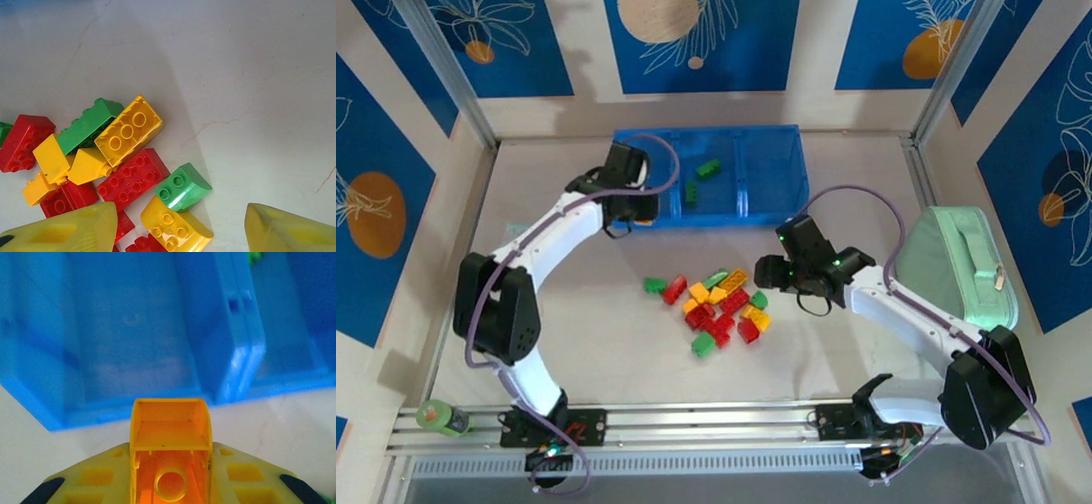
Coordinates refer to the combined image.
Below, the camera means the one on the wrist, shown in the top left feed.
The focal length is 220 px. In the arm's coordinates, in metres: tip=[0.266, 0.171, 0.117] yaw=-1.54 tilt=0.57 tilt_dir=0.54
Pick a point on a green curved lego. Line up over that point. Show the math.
Green curved lego: pixel (182, 185)
Spot straight below the gripper: (216, 176)
Offset right in the image ≈ -0.022 m
Offset up in the image ≈ -0.004 m
Image right, in the arm's axes = (cos(yaw), sin(yaw)) = (cos(-1.54), sin(-1.54)) = (0.031, -1.000)
Image up, in the arm's axes = (-sin(yaw), cos(yaw)) = (1.000, 0.031)
Move = offset right · image right + offset up · image up = -0.022 · (0.031, -1.000) + (-0.004) · (1.000, 0.031) = (-0.005, 0.022) m
Target = tip + move = (0.266, 0.171) + (-0.005, 0.022) = (0.261, 0.193) m
Length of the move = √((-0.005)² + 0.022²) = 0.023 m
Lined up already (within 0.02 m)? 0.023 ≥ 0.02, so no
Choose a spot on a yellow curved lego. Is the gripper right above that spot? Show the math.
Yellow curved lego: pixel (176, 227)
Spot straight below the gripper: (216, 176)
Offset right in the image ≈ -0.030 m
Offset up in the image ≈ -0.041 m
Image right, in the arm's axes = (cos(yaw), sin(yaw)) = (cos(-1.54), sin(-1.54)) = (0.031, -1.000)
Image up, in the arm's axes = (-sin(yaw), cos(yaw)) = (1.000, 0.031)
Move = offset right · image right + offset up · image up = -0.030 · (0.031, -1.000) + (-0.041) · (1.000, 0.031) = (-0.042, 0.029) m
Target = tip + move = (0.266, 0.171) + (-0.042, 0.029) = (0.224, 0.200) m
Length of the move = √((-0.042)² + 0.029²) = 0.051 m
Lined up (within 0.02 m)? 0.051 ≥ 0.02, so no
